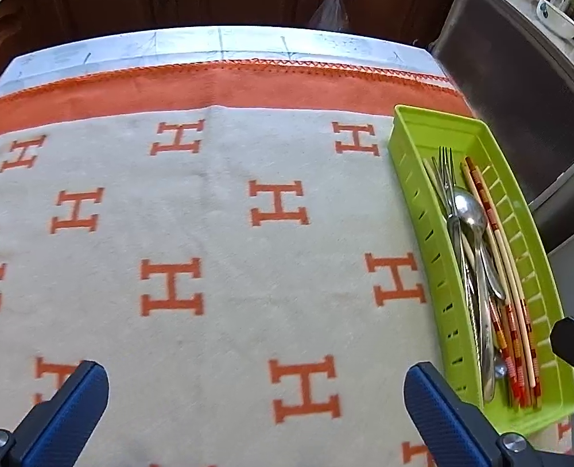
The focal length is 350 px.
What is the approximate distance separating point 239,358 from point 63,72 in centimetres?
42.4

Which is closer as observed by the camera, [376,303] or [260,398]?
[260,398]

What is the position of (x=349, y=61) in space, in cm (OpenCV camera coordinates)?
(8.7, -22.9, 42.8)

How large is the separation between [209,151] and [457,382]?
0.924 ft

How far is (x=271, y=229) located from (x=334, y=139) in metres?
0.124

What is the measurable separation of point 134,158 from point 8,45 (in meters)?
0.597

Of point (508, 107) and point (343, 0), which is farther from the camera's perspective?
point (343, 0)

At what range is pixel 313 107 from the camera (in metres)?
0.361

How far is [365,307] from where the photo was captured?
25.7 cm

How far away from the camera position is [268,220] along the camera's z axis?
11.12 inches

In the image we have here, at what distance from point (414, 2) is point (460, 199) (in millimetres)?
822

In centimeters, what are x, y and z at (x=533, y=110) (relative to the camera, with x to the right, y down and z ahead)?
(53.6, -27.6, 59.2)

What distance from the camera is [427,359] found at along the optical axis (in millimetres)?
243

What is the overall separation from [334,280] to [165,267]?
0.128m

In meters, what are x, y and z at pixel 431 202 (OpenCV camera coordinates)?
(0.114, -0.026, 0.262)

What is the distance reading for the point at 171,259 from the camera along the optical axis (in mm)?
255

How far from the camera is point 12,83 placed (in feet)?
1.157

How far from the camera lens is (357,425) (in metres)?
0.213

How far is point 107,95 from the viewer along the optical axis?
339 millimetres

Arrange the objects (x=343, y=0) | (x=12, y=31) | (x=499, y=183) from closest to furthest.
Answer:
(x=499, y=183) → (x=12, y=31) → (x=343, y=0)

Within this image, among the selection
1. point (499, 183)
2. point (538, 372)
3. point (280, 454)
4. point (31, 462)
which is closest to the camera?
point (31, 462)

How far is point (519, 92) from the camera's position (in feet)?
2.039

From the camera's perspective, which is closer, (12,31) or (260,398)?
(260,398)
